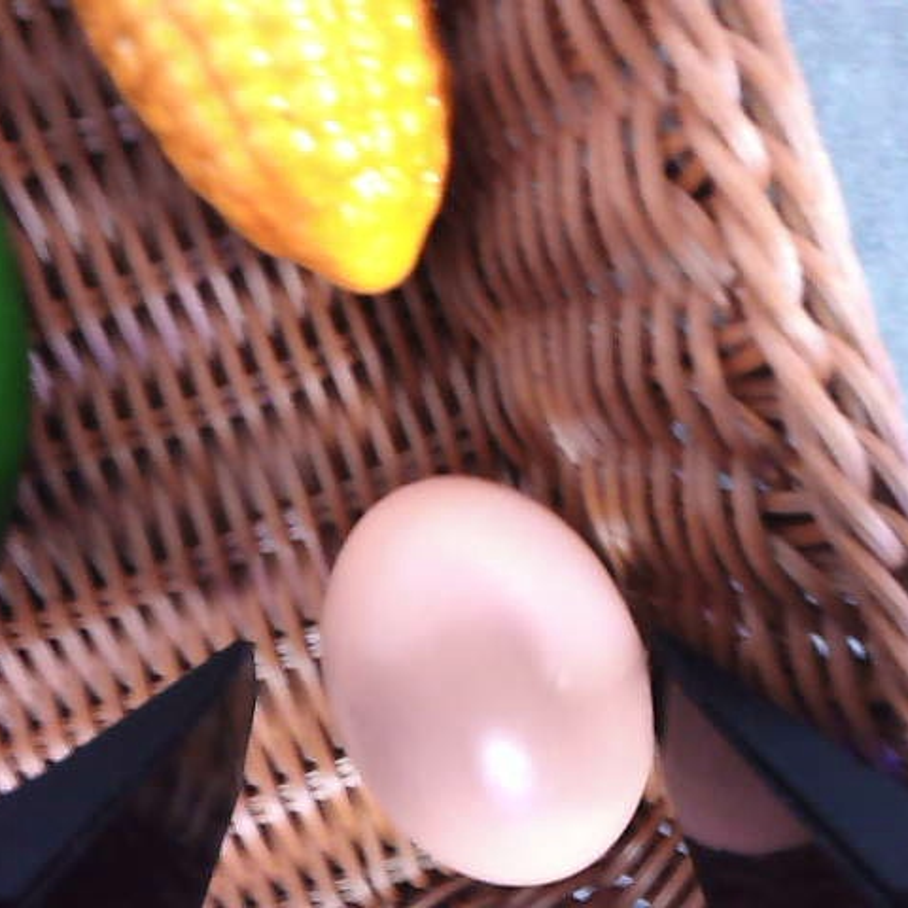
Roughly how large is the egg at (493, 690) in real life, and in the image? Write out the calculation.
Physical size ~ 5.4 cm
Edge pixels: (389, 496), (585, 863)
Size in pixels = sqrt((585 - 389)**2 + (863 - 496)**2) = 416 px
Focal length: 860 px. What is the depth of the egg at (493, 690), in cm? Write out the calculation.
Depth = focal length * physical size / size in pixels = 860 * 5.4 / 416 = 11.2 cm
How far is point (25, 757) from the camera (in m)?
0.147
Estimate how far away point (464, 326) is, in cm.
14.2
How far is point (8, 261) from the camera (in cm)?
11.8
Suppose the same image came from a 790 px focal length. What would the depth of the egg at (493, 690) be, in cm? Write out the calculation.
Depth = focal length * physical size / size in pixels = 790 * 5.4 / 416 = 10.3 cm
